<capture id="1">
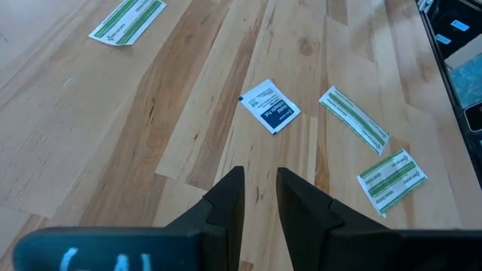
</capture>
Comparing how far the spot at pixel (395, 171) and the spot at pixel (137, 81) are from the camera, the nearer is the spot at pixel (137, 81).
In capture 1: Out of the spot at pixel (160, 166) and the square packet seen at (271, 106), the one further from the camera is the square packet seen at (271, 106).
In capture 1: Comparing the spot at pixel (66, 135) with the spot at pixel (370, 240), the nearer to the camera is the spot at pixel (370, 240).
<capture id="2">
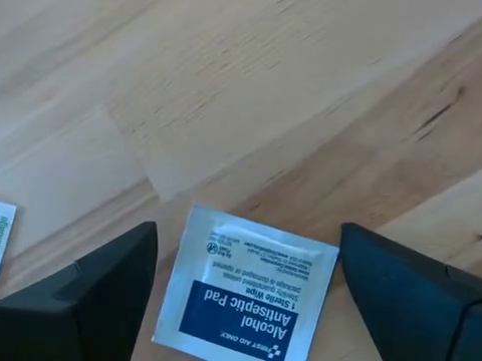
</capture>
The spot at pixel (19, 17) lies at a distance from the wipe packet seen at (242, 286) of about 4.5 inches.
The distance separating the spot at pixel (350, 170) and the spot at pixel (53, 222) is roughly 3.7 inches.
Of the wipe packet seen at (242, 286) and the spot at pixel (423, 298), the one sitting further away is the wipe packet seen at (242, 286).
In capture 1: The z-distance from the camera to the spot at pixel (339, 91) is 11.7 inches.
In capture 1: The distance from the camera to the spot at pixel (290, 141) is 9.2 inches.
